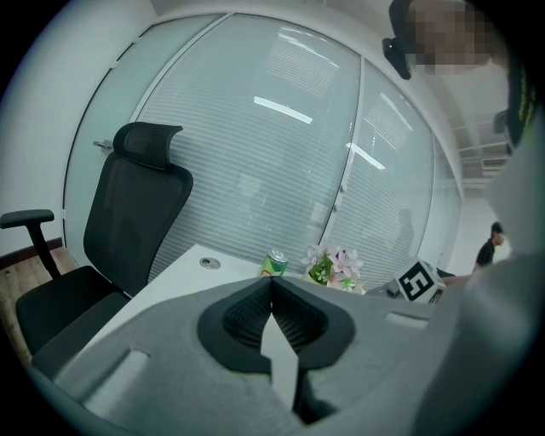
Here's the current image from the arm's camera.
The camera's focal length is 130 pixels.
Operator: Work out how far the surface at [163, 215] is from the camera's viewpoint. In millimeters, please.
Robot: 330 millimeters.
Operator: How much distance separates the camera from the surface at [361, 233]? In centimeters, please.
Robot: 61.9 centimeters.
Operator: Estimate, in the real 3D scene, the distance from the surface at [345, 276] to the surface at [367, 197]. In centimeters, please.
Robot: 52.7 centimeters.
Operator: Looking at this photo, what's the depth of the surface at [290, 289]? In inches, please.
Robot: 3.1 inches.
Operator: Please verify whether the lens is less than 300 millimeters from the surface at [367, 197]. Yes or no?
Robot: No.
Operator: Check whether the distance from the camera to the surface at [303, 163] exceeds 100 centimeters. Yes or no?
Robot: No.
